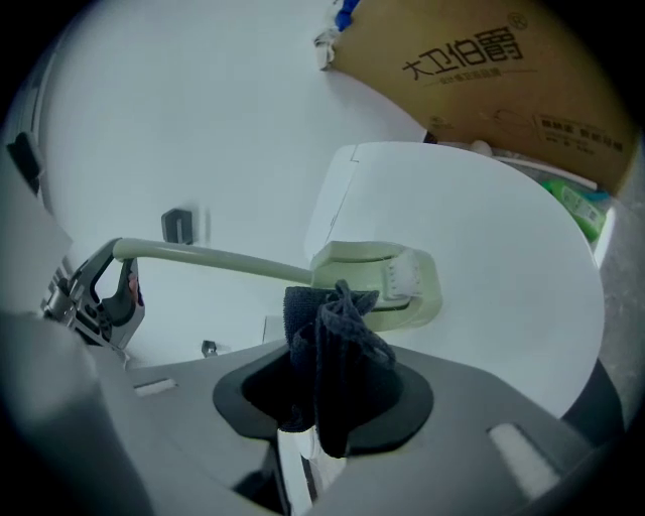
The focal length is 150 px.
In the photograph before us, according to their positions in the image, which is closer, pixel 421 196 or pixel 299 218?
pixel 421 196

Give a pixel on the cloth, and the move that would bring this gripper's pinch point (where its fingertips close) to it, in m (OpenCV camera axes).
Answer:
(327,328), offset (0.009, -0.017, -0.028)

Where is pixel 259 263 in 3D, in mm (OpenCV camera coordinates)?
(-53, 1, 121)

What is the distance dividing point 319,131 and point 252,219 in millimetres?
462

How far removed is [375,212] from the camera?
0.853 feet

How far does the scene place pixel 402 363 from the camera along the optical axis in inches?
2.42

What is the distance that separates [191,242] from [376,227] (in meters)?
0.811

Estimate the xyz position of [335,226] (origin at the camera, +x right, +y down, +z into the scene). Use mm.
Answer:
(32, -97, 400)

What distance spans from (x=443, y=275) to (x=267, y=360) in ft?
0.595

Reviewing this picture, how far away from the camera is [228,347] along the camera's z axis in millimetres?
1175

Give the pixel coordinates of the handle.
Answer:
(202, 261)

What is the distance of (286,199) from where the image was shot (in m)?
0.615

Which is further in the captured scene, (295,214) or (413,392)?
(295,214)

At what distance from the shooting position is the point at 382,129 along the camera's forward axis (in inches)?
20.04

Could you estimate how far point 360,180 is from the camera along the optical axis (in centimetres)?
31.3

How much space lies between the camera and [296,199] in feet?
2.055

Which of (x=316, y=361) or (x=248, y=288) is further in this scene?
(x=248, y=288)

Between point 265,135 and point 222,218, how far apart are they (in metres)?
0.388

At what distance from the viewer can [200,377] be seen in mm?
45
